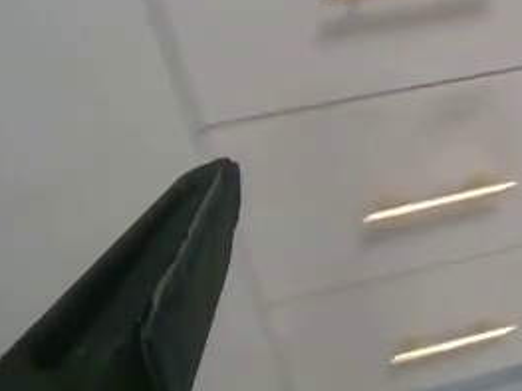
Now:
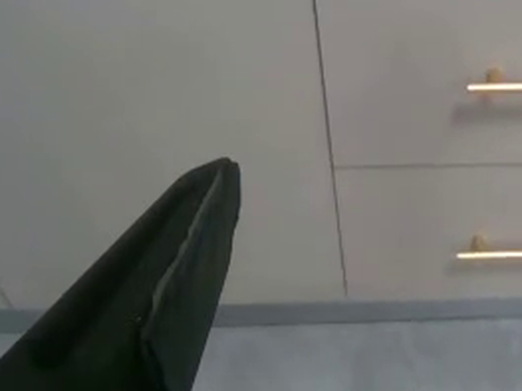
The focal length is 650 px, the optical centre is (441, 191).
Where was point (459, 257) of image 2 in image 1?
[396, 359]
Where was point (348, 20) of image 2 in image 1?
[248, 182]
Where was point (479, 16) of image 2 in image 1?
[365, 155]
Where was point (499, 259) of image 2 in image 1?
[433, 351]
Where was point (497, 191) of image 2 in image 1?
[417, 293]
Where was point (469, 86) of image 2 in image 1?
[370, 213]
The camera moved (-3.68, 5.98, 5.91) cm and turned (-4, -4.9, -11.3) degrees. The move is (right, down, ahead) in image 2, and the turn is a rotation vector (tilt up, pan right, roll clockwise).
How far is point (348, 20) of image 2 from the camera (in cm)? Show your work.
Match in image 1: (248, 182)
Lens distortion: small
Corrected for the turn = (248, 182) rotated by (4, 4.9, 11.3) degrees = (316, 106)
Parallax in y = 106 - 20 = 86 px
Pixels from centre = 106 - 191 = -85 px
Depth = (focal length · move down - pixels from centre · move ahead) / parallax = (650 · 5.98 - (-85) · 5.91) / 86 = (3887 - (-502.35)) / 86 = 4389.35 / 86 = 51.0 cm
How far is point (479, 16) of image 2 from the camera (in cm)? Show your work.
Match in image 1: (365, 155)
Lens distortion: small
Corrected for the turn = (365, 155) rotated by (4, 4.9, 11.3) degrees = (433, 101)
Parallax in y = 101 - 16 = 85 px
Pixels from centre = 101 - 191 = -90 px
Depth = (focal length · move down - pixels from centre · move ahead) / parallax = (650 · 5.98 - (-90) · 5.91) / 85 = (3887 - (-531.9)) / 85 = 4418.9 / 85 = 52.0 cm
